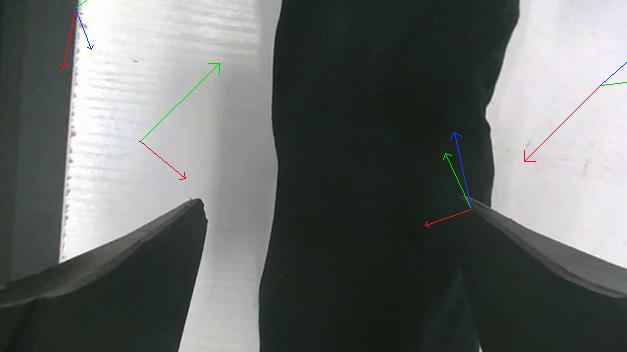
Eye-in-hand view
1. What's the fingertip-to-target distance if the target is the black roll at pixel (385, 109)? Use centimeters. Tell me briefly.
Something like 4.4 centimeters.
